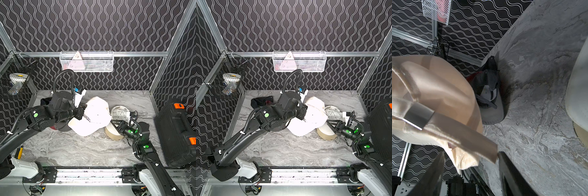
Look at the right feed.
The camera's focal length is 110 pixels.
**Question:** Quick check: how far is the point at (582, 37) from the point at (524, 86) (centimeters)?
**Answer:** Roughly 17.8 cm

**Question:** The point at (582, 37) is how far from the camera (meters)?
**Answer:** Roughly 0.277 m

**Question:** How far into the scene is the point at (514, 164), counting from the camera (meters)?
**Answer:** Roughly 0.367 m

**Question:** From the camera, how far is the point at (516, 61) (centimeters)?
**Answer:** Roughly 47.9 cm

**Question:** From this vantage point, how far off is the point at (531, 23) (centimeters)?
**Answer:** Roughly 44.2 cm

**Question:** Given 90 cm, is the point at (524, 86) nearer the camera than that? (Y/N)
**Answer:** Y

